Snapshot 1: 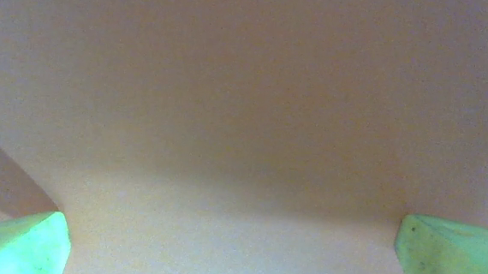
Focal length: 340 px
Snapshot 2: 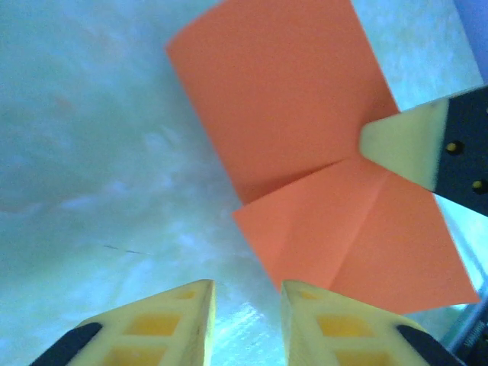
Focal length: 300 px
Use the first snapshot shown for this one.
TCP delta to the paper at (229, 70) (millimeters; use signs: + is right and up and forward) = [-1, +41, +3]
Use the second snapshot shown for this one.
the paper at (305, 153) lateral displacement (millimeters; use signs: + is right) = +30
